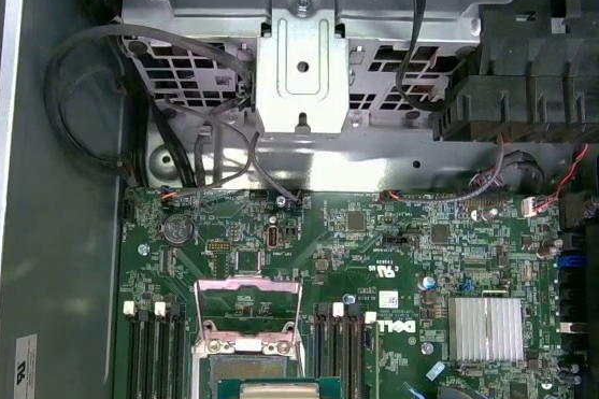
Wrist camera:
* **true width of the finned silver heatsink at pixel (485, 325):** 5 cm
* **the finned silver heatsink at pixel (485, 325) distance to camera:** 28 cm
